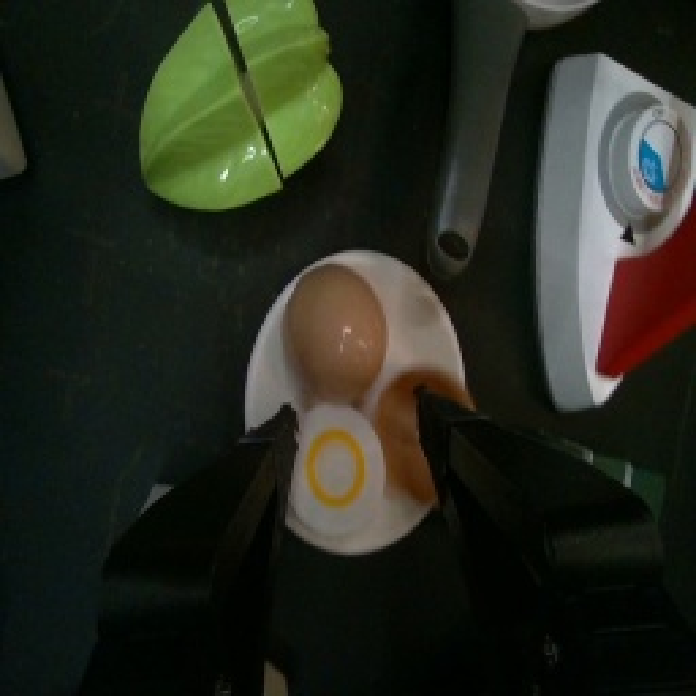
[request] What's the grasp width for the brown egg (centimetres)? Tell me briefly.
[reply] Looks like 4.0 centimetres.
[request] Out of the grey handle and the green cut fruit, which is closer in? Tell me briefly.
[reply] Should be the green cut fruit.
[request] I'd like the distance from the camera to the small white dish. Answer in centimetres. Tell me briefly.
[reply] Looks like 18.1 centimetres.
